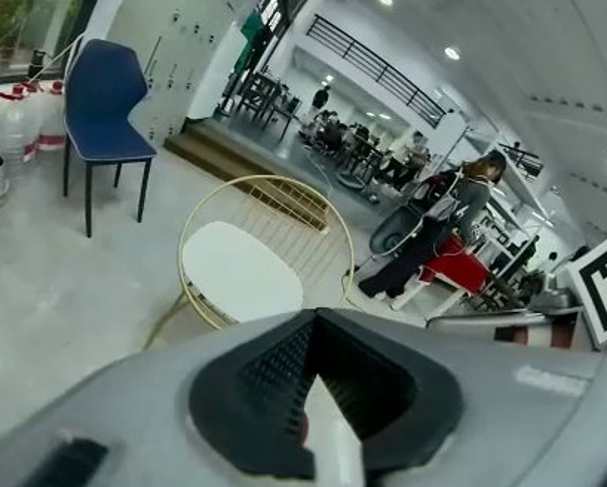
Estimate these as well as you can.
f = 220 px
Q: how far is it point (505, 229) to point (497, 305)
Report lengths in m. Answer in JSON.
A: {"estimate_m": 1.15}
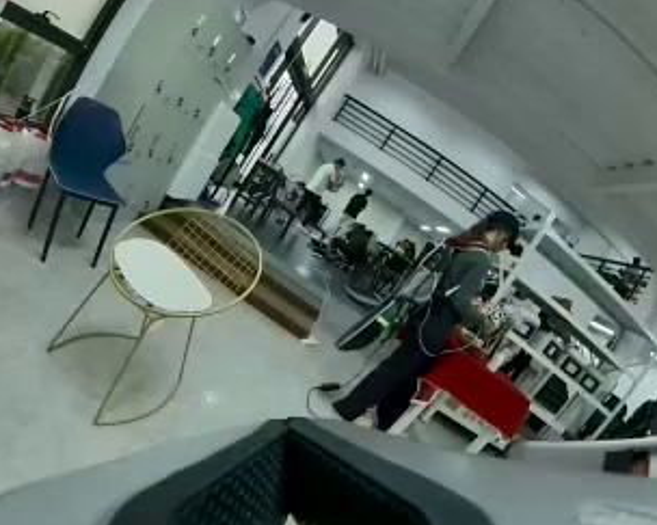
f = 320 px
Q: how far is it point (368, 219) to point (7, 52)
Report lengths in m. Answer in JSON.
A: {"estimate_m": 4.25}
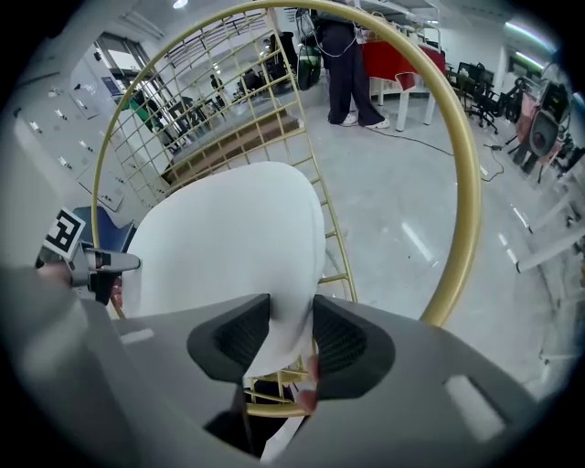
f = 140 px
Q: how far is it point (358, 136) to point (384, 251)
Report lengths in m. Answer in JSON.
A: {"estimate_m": 1.02}
